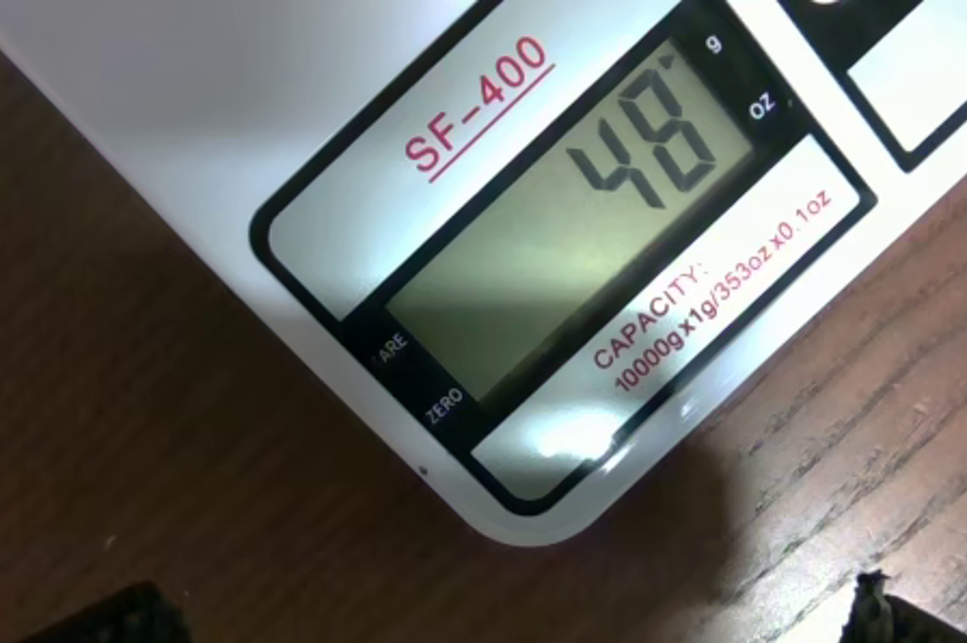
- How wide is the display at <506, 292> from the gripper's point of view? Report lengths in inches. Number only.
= 0.8
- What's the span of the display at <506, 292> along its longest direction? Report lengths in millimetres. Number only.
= 51
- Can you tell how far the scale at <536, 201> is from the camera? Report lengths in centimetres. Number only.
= 9.4
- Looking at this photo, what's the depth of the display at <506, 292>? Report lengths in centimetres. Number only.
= 9.5
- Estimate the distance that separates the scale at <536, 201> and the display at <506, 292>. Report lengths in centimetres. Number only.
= 1.3
